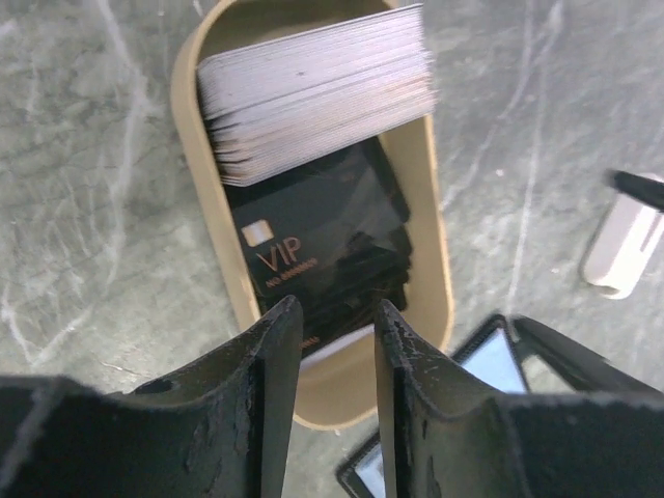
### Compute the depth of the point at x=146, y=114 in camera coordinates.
It's roughly 0.184 m from the lens.

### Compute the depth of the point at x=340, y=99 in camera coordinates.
It's roughly 0.159 m from the lens.

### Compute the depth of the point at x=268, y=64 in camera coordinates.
It's roughly 0.144 m from the lens.

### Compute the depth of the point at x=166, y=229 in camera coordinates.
It's roughly 0.197 m from the lens.

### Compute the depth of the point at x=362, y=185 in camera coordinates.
It's roughly 0.213 m from the lens.

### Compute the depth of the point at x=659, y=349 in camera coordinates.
It's roughly 0.478 m from the lens.

